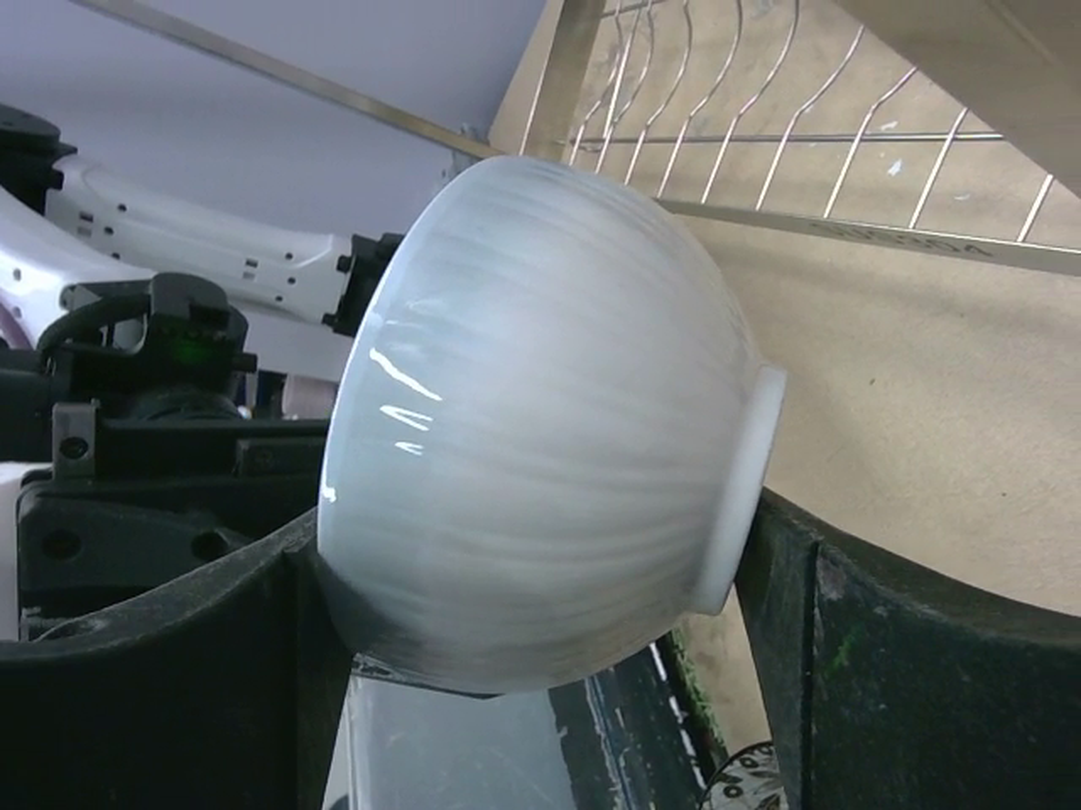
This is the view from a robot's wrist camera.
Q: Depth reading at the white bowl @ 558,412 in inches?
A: 3.9 inches
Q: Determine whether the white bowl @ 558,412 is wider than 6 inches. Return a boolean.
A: false
